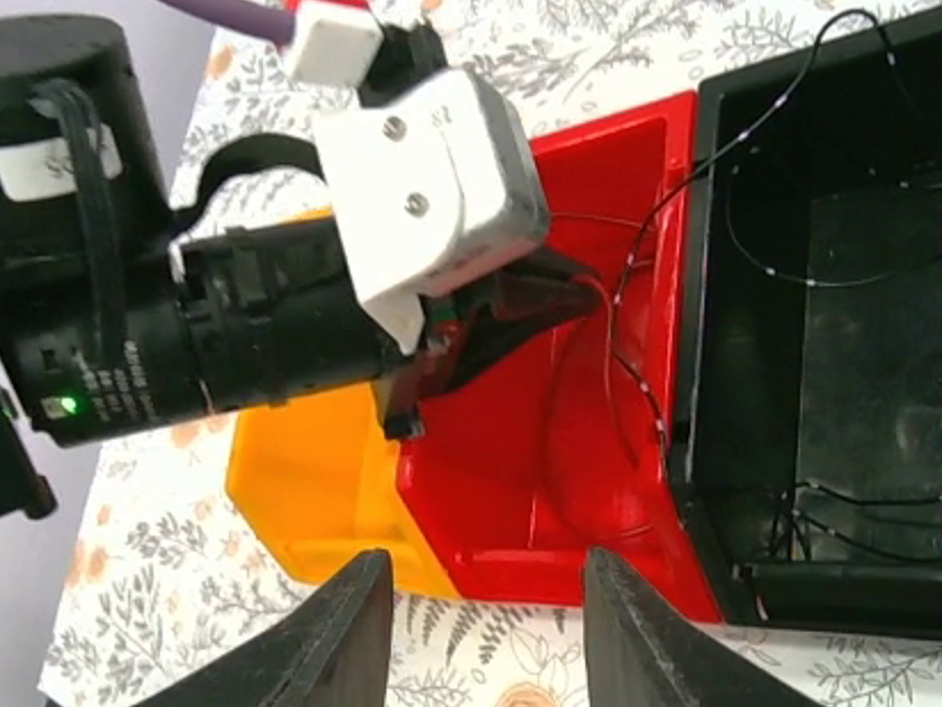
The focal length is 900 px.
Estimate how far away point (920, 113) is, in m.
0.28
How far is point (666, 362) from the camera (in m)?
0.29
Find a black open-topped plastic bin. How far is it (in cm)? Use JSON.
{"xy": [913, 403], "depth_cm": 30.8}
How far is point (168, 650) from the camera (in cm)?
58.0
